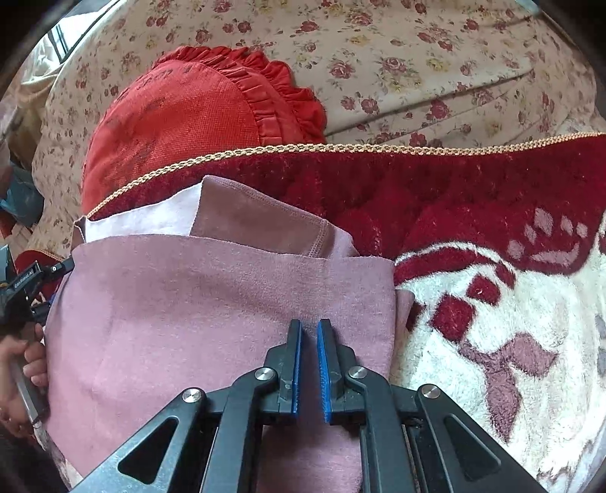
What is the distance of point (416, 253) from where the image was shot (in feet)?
0.509

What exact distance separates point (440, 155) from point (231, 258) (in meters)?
0.195

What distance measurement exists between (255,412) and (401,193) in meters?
0.176

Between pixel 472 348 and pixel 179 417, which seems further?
pixel 472 348

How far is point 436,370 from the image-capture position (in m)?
0.102

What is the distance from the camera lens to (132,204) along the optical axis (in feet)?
0.519

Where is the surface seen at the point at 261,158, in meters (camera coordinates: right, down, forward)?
(-0.032, -0.082, 0.159)

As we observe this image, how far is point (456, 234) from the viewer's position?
14.8cm

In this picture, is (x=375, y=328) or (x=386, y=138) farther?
(x=386, y=138)

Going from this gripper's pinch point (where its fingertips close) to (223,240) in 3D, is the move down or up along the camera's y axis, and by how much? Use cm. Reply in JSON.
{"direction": "up", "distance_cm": 5.5}

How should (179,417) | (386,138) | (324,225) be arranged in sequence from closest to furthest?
(179,417)
(324,225)
(386,138)

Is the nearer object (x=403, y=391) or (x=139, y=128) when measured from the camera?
(x=403, y=391)

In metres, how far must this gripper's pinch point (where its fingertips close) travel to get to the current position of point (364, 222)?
0.090

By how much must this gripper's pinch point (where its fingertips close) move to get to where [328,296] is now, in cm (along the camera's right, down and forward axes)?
(1.2, -2.1, 0.1)

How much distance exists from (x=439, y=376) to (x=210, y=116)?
0.249 m

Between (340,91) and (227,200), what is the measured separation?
188 millimetres

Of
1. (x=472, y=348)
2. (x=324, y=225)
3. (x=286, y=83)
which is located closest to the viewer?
(x=472, y=348)

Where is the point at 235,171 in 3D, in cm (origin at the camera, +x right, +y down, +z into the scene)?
(-5.1, -7.1, 15.5)

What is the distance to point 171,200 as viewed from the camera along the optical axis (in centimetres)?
14.5

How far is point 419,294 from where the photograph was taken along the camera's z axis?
13.6 centimetres

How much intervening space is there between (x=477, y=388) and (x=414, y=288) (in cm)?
7.6

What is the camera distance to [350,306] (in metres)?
0.125

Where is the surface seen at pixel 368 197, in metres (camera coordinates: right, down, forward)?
(0.048, -0.054, 0.169)

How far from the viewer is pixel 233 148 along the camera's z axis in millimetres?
165

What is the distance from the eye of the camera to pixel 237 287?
13.1 cm

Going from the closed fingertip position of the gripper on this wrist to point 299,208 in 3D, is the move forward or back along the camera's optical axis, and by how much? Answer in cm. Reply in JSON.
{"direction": "forward", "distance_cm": 3.1}

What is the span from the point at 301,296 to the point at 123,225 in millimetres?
162
